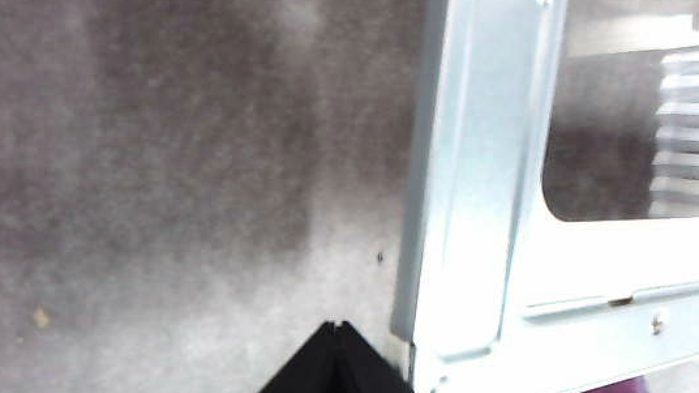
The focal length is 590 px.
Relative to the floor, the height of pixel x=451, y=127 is five centimetres.
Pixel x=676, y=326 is six centimetres above the floor.
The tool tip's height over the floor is three centimetres.
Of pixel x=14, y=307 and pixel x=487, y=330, pixel x=14, y=307 is lower.
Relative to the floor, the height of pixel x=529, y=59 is five centimetres.
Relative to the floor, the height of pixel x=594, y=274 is five centimetres.
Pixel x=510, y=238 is five centimetres above the floor.
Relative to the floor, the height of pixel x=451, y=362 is six centimetres.
